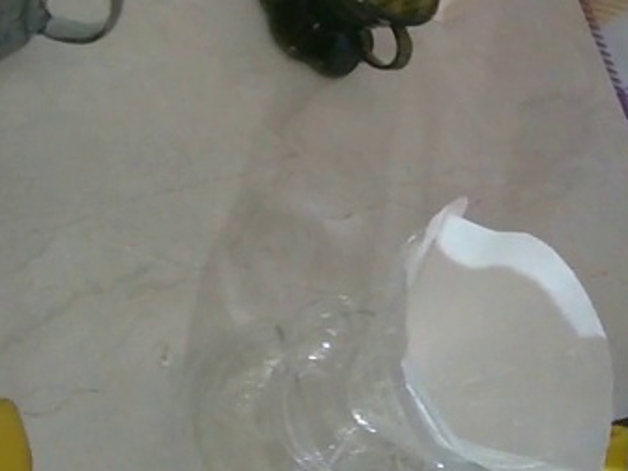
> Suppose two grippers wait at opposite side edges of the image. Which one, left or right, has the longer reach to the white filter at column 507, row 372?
Left.
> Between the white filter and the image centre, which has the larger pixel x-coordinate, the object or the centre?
The object.
